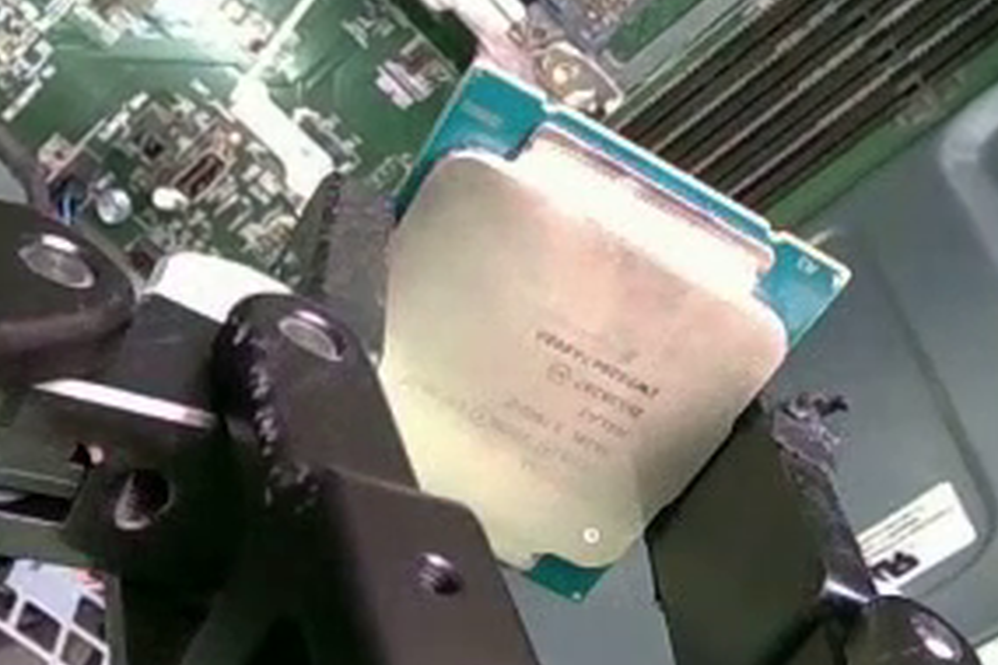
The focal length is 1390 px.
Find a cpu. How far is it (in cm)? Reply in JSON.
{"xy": [576, 376], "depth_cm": 14.8}
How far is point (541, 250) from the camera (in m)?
0.142
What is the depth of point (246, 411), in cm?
10.4
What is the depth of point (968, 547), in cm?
22.6
